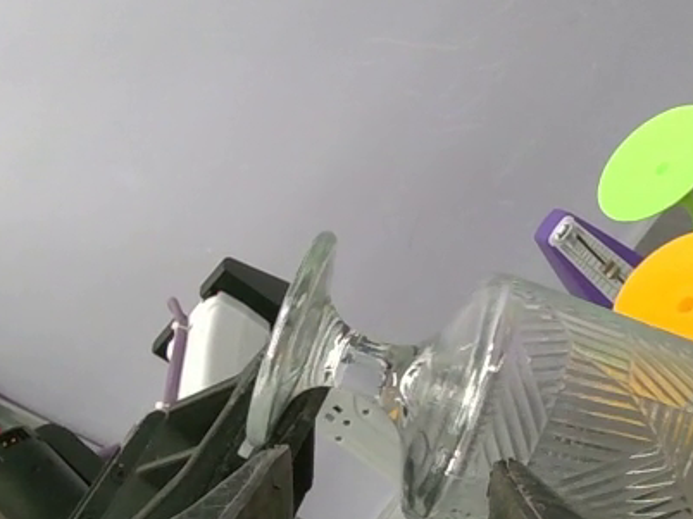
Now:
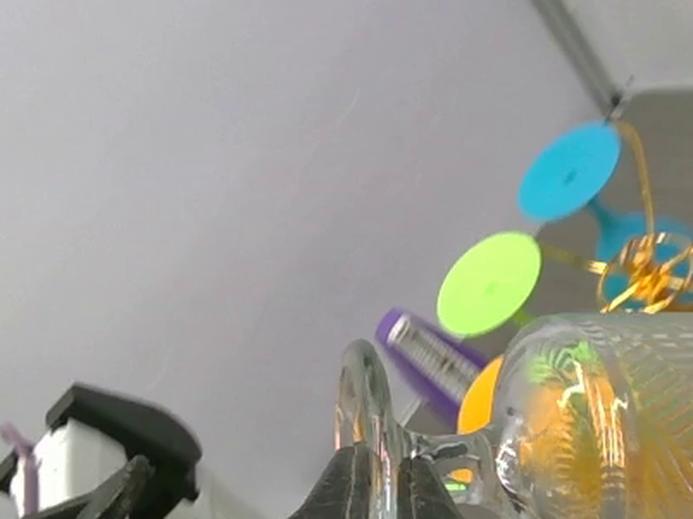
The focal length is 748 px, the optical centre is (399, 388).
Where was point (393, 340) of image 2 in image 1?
[553, 242]
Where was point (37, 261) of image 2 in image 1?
[199, 158]
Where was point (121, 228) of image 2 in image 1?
[278, 124]
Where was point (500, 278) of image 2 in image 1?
[673, 157]
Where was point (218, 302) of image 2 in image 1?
[373, 202]
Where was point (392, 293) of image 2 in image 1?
[555, 196]
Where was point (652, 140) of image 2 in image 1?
out of view
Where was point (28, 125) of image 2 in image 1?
[190, 18]
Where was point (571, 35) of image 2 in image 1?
out of view
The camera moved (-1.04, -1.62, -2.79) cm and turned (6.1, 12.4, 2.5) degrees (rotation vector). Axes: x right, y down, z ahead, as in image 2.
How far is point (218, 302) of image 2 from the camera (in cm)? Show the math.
In image 1: (373, 202)
Lens distortion: small
Without the rotation = (373, 202) rotated by (-6.1, -12.4, -2.5) degrees = (203, 285)
Shift in y = 285 - 302 = -17 px
Pixels from centre = 285 - 388 = -103 px
Depth = (focal length * move down - pixels from centre * move ahead) / shift = (748 * (-1.62) - (-103) * (-2.79)) / (-17) = (-1211.76 - 287.37) / (-17) = -1499.13 / (-17) = 88.2 cm
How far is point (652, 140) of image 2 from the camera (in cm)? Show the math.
In image 1: out of view, so can't triangulate
Depth by eye: about 97.6 cm
